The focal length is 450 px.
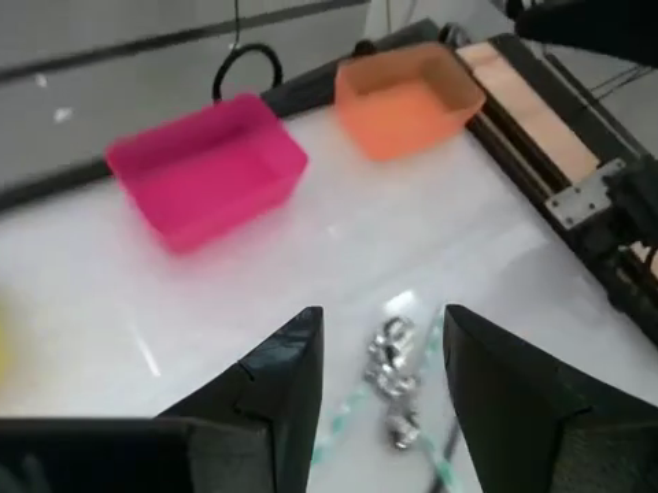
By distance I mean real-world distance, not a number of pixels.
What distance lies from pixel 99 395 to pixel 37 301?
0.114 meters

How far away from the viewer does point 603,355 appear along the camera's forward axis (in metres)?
0.542

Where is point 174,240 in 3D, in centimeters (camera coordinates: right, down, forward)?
(-15.2, -0.6, 44.1)

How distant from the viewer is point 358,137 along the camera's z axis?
2.005ft

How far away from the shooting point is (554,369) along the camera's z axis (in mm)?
70

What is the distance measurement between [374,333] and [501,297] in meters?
0.177

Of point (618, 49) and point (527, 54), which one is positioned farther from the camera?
point (527, 54)

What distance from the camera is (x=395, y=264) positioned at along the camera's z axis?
53.9cm

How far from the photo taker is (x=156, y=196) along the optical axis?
51.1cm

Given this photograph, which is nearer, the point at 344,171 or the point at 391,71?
the point at 344,171

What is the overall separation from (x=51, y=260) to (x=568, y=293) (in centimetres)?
61.2

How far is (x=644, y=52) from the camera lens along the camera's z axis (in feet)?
0.649

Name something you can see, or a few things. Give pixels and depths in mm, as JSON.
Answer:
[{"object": "orange bin", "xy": [405, 99], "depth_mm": 671}]

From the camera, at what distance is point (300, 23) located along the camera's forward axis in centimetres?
201.9

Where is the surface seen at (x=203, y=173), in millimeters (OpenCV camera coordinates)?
(-151, -88, 539)

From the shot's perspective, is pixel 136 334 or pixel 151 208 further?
pixel 151 208

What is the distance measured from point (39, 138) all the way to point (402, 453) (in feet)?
5.152

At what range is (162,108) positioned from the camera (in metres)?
1.639
